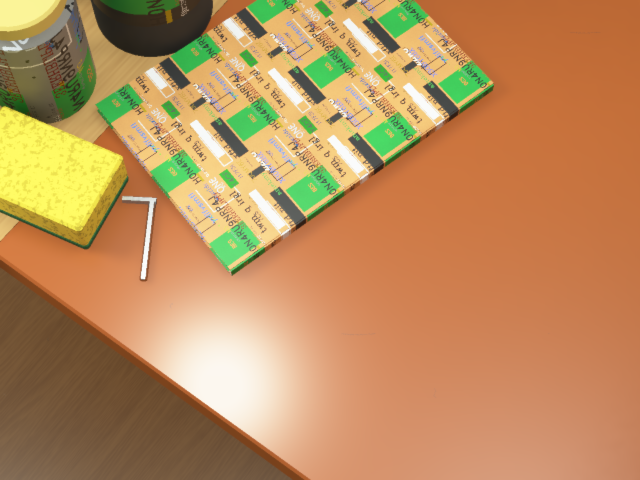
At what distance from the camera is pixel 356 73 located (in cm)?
90.1

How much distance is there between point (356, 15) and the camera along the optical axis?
0.921 meters

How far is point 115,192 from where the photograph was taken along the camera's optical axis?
858 mm

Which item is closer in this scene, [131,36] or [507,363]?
[507,363]

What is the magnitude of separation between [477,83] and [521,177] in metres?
0.076

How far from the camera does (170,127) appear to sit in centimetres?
88.2

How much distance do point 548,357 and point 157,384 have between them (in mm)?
1008

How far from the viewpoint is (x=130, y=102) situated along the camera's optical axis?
0.889 meters

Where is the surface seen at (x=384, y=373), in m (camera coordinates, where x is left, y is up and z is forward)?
(-0.042, -0.088, 0.823)

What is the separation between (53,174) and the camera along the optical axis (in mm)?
838

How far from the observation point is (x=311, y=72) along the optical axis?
2.956 ft

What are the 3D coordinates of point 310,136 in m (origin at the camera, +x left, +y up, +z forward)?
(0.007, 0.073, 0.880)

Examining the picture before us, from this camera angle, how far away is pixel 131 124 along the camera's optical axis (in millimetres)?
882

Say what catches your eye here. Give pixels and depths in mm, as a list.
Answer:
- sponge (56, 179): 837 mm

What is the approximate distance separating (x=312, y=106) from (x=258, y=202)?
0.276 feet

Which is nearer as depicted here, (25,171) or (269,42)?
(25,171)

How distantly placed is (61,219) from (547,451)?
0.350 m
